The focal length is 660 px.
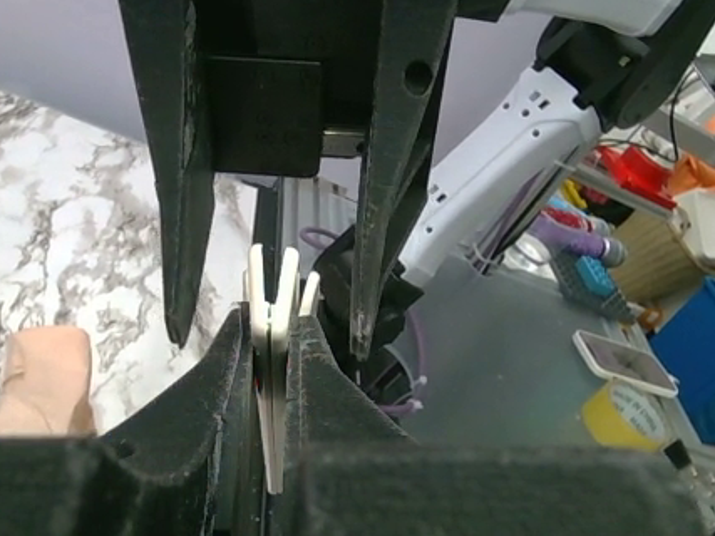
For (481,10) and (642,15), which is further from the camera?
(642,15)

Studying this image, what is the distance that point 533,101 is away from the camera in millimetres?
516

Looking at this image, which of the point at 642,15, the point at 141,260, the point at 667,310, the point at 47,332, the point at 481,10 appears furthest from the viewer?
the point at 667,310

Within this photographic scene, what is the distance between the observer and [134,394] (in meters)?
0.512

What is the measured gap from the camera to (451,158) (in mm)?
547

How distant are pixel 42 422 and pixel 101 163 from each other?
46.9 centimetres

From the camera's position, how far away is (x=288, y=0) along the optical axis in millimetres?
176

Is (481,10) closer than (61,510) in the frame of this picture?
No

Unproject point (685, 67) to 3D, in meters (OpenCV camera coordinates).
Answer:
(0.231, -0.142, 0.476)

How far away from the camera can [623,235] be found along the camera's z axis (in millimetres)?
2556

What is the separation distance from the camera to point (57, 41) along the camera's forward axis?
2.330 ft

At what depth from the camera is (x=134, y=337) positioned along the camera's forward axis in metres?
0.551

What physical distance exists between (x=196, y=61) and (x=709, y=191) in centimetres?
259.4

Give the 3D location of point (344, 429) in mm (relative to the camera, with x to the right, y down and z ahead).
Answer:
(-2, 21, 84)

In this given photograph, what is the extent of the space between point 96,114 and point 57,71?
0.215 feet

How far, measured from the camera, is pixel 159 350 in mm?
554

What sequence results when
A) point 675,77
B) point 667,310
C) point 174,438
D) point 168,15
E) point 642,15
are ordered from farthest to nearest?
1. point 667,310
2. point 675,77
3. point 642,15
4. point 168,15
5. point 174,438

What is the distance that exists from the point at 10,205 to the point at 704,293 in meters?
2.239

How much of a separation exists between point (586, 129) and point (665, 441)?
44.2cm

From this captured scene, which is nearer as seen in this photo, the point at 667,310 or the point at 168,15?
the point at 168,15

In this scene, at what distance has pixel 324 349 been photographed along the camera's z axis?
4.78 inches

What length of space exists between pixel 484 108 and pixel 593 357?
34.4 centimetres

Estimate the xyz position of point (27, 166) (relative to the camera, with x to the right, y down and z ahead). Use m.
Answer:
(-0.332, -0.102, 0.630)
